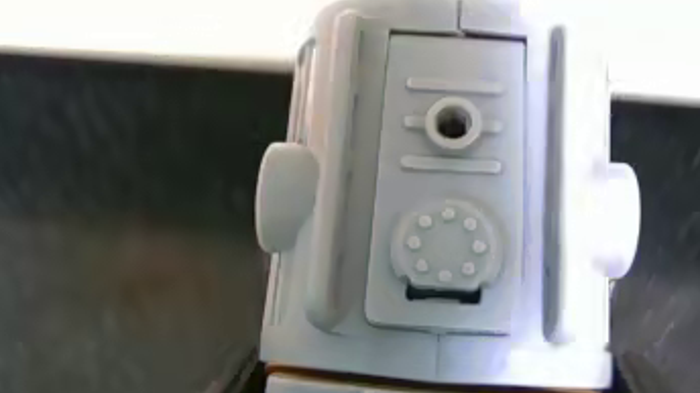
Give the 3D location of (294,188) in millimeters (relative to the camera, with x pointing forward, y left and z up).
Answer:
(84, 7, 1)

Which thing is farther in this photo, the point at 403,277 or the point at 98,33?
the point at 98,33

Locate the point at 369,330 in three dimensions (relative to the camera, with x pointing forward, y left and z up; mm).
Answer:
(77, -2, -16)

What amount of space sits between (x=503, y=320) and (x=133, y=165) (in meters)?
0.196

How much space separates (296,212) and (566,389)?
0.129 feet

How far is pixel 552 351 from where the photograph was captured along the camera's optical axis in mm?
75

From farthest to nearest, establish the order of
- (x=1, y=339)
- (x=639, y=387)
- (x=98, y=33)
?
(x=1, y=339) → (x=98, y=33) → (x=639, y=387)

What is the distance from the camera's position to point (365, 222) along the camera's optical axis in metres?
0.081

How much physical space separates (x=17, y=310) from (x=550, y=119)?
204 mm

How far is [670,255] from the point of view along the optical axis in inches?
8.21

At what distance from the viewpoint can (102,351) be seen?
0.217m

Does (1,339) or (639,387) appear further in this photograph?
(1,339)

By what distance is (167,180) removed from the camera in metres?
0.240

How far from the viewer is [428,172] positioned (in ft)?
0.265

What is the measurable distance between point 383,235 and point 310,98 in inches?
0.86

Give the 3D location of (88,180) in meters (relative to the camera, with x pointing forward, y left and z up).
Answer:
(0.244, 0.093, 0.006)

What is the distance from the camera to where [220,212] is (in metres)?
0.233

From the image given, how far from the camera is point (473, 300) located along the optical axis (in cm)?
7.6

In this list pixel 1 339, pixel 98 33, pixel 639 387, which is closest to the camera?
pixel 639 387

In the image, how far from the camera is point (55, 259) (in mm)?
233

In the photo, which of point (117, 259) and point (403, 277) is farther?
point (117, 259)

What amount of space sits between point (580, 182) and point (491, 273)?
0.66 inches
